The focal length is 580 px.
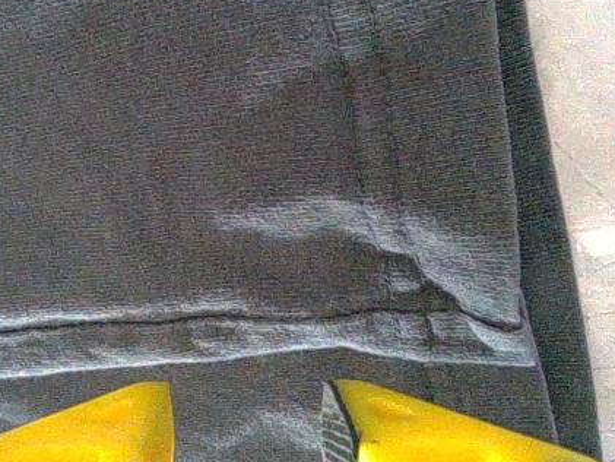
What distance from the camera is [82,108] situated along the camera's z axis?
0.367ft

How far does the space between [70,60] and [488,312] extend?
0.095 meters

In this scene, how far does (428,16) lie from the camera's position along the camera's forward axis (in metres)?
0.092

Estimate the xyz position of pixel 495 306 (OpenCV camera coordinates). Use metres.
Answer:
(0.035, 0.014, 0.114)

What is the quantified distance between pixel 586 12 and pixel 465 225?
1.53 inches

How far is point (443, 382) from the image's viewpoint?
0.130m

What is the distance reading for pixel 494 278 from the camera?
0.111 metres

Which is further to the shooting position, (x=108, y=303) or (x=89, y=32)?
(x=108, y=303)

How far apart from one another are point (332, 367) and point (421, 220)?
4.6 cm

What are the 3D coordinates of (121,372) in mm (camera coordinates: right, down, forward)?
(-48, 37, 147)

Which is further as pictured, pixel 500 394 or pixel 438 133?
pixel 500 394

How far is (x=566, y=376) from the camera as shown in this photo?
4.97 inches

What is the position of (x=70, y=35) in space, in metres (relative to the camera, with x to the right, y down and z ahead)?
(-0.045, -0.037, 0.104)

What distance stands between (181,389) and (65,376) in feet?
0.114

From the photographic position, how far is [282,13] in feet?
0.317

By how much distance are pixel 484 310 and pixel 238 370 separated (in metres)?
0.059

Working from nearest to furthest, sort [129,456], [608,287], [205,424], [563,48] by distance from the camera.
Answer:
[129,456] → [563,48] → [608,287] → [205,424]

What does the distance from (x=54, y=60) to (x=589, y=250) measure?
0.107 meters

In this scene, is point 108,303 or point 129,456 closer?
point 129,456

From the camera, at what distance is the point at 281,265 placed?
123mm

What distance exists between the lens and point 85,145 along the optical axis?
0.116 m

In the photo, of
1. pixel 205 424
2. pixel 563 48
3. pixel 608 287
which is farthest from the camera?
pixel 205 424

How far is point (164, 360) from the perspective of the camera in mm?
138
